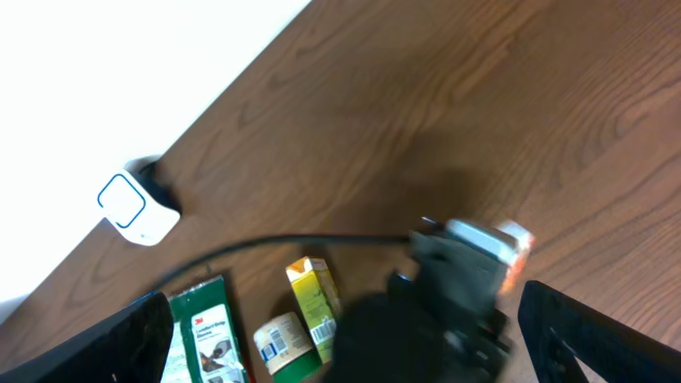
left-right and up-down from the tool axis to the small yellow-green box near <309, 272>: 4.0 centimeters to the left, then 22.2 centimeters down.
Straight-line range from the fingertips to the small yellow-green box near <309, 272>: 37.8 centimeters.
